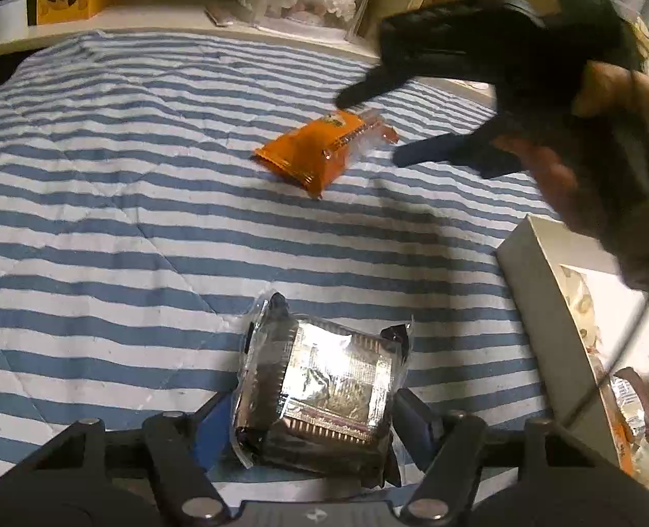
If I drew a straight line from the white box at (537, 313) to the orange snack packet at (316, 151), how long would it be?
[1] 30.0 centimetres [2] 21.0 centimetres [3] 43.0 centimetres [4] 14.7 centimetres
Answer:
2
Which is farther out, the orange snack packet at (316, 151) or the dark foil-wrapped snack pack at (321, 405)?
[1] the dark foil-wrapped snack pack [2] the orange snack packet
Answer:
2
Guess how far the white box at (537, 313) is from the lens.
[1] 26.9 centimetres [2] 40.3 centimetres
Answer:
1
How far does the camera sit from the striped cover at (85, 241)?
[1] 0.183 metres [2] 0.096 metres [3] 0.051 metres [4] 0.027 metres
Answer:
1
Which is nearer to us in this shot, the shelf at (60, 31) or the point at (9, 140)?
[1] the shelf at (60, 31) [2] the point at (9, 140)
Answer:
2
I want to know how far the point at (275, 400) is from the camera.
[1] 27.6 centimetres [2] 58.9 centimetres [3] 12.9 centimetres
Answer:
3
